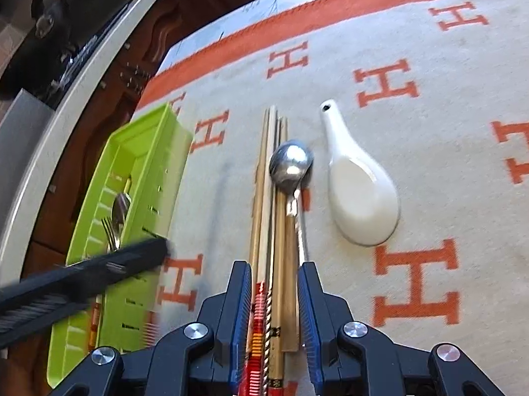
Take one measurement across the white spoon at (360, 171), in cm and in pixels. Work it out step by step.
True size ≈ 3.3 cm
Endpoints: (328, 175), (383, 169)
Apparent size = √((383 − 328)² + (175 − 169)²) = 55 px
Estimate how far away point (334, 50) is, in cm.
26.2
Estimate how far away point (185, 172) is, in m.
0.29
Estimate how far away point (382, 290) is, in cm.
15.3
